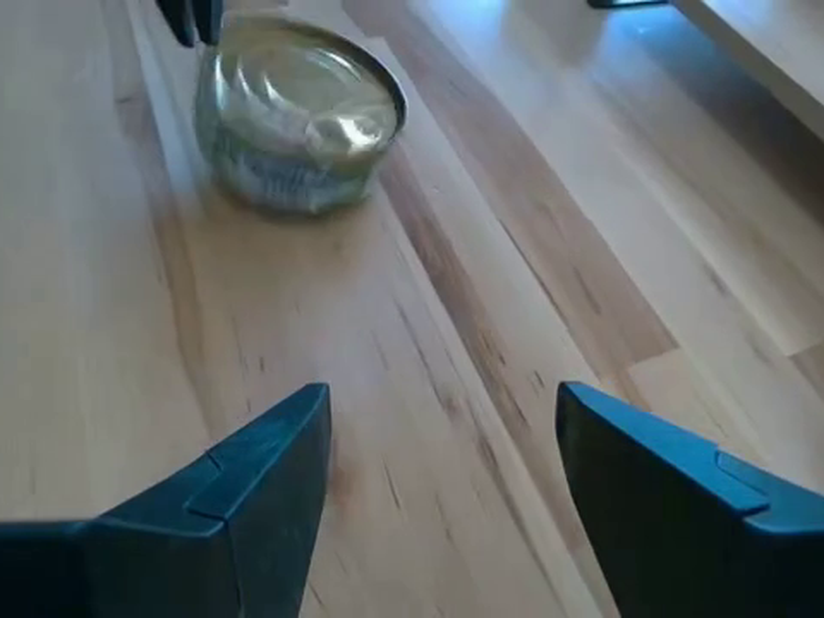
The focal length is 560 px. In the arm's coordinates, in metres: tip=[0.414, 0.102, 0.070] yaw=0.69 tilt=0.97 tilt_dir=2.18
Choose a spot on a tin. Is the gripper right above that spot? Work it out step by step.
Tin: at (297, 105)
Where the gripper would land: (405, 512)
Offset right in the picture: about -0.046 m
Offset up in the picture: about 0.139 m
Picture right, in the arm's axes = (cos(yaw), sin(yaw)) = (cos(0.69), sin(0.69)) = (0.771, 0.637)
Picture up, in the arm's axes = (-sin(yaw), cos(yaw)) = (-0.637, 0.771)
Move = offset right * picture right + offset up * picture up = -0.046 * (0.771, 0.637) + 0.139 * (-0.637, 0.771) = (-0.124, 0.078) m
Goal = tip + move = (0.414, 0.102) + (-0.124, 0.078) = (0.290, 0.180) m
Distance to move = sqrt((-0.124)^2 + 0.078^2) = 0.146 m
Lined up (within 0.02 m)? 0.146 >= 0.02, so no
